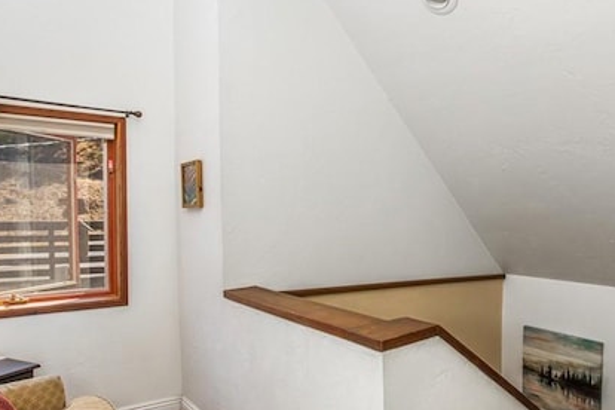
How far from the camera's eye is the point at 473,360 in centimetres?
177

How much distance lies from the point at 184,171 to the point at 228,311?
0.98m

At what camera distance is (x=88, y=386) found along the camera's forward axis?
306 centimetres

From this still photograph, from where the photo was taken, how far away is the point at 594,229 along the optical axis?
279cm

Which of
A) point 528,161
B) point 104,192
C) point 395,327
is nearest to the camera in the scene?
point 395,327

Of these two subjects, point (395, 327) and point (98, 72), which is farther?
point (98, 72)

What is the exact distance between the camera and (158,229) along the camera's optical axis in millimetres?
3239

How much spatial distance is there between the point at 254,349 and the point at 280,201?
0.87 m

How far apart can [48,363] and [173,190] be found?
126 cm

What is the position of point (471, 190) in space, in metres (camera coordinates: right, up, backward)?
(1.20, 0.10, -3.30)

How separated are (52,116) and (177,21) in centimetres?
99

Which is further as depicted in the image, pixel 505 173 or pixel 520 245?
pixel 520 245

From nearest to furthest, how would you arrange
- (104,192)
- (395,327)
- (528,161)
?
(395,327) → (528,161) → (104,192)

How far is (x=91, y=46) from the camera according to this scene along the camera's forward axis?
10.1 ft

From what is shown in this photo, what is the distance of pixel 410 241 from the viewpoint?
3.35m

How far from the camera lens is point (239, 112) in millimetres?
2676

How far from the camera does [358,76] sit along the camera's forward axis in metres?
3.09

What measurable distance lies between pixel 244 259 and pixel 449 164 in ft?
5.22

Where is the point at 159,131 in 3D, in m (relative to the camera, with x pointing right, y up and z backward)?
(-0.96, 0.49, -3.24)

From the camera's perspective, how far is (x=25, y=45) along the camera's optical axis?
2910 mm

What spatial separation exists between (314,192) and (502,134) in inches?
47.0

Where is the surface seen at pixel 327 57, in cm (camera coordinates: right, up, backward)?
(14, 94, -299)

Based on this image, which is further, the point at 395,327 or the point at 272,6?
the point at 272,6
